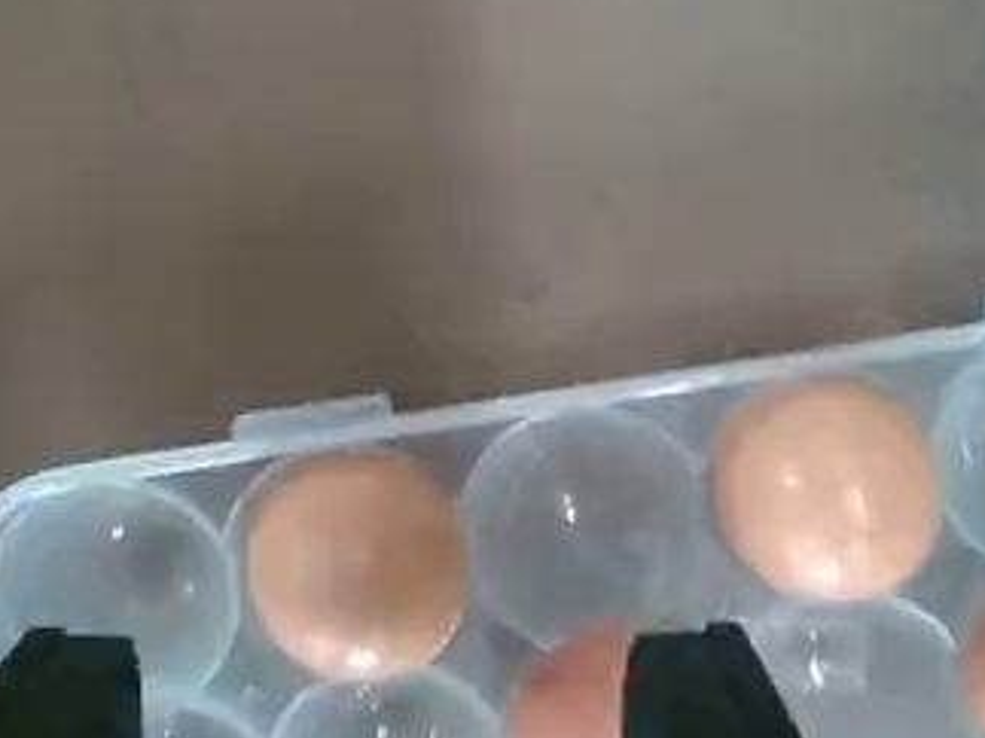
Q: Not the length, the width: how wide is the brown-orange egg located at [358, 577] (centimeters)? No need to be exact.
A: 4 centimeters
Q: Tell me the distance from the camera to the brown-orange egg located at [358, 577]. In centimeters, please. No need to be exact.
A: 21 centimeters
